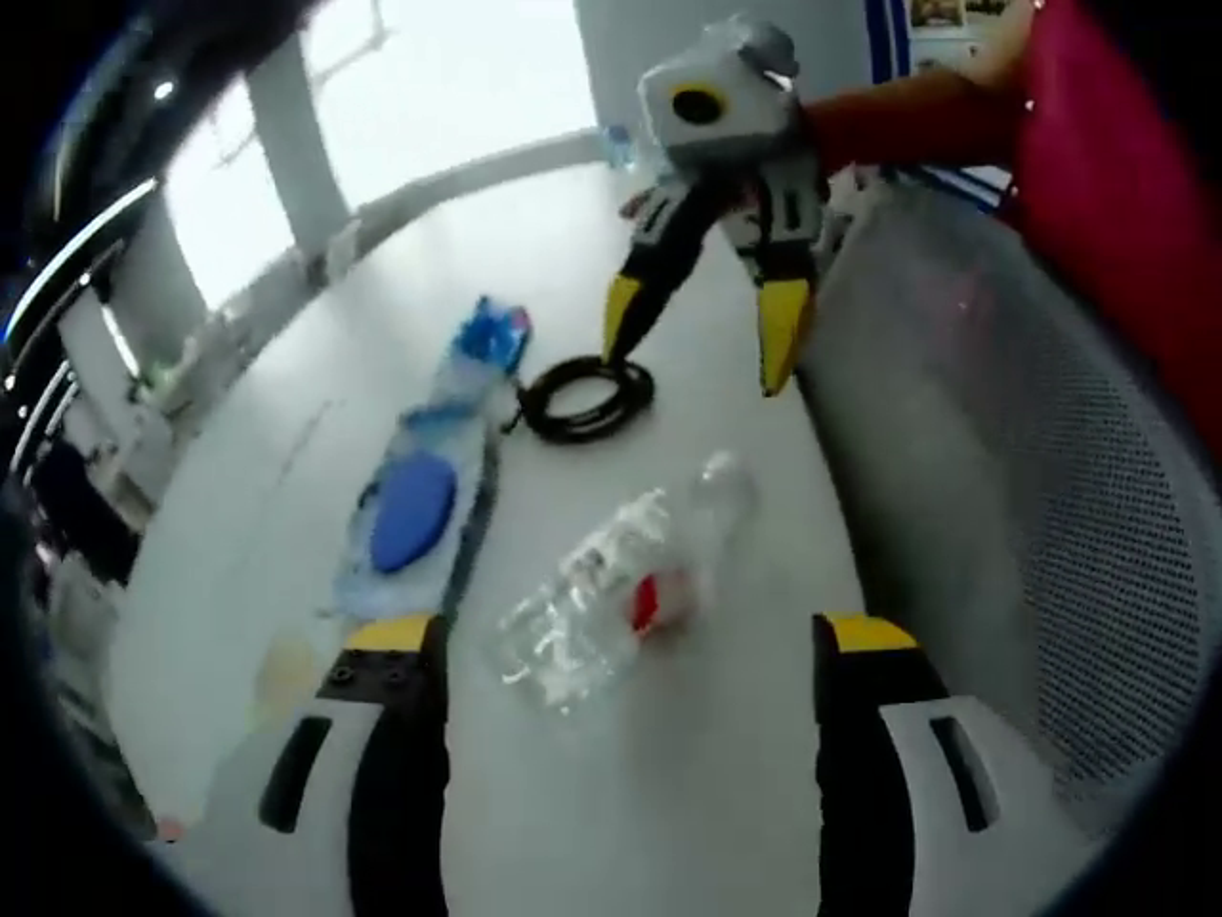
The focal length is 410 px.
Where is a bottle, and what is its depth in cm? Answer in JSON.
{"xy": [655, 564], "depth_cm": 17.9}
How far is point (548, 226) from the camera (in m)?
0.778
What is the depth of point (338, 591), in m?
0.233
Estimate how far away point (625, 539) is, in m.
0.191
